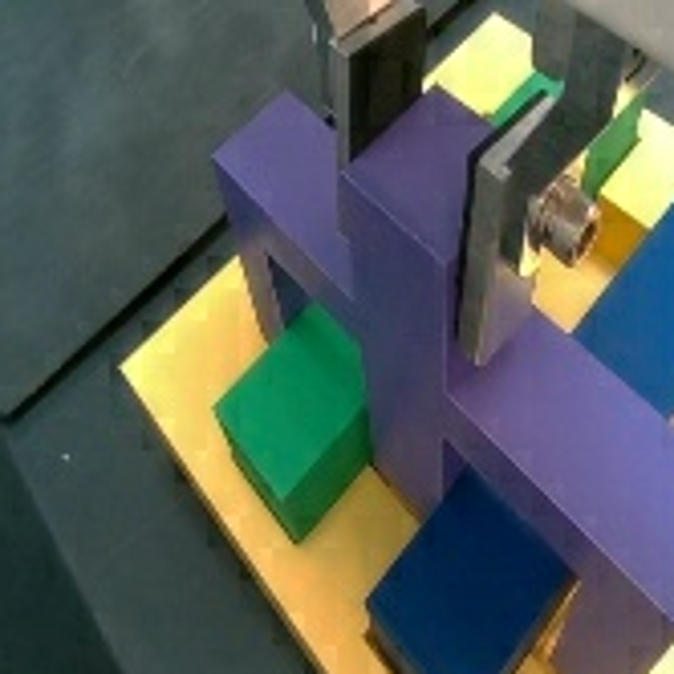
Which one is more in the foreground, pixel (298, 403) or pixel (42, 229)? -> pixel (298, 403)
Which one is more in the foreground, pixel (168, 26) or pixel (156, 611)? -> pixel (156, 611)
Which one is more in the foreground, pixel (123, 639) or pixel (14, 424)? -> pixel (123, 639)
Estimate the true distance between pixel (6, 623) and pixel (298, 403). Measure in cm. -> 12.2
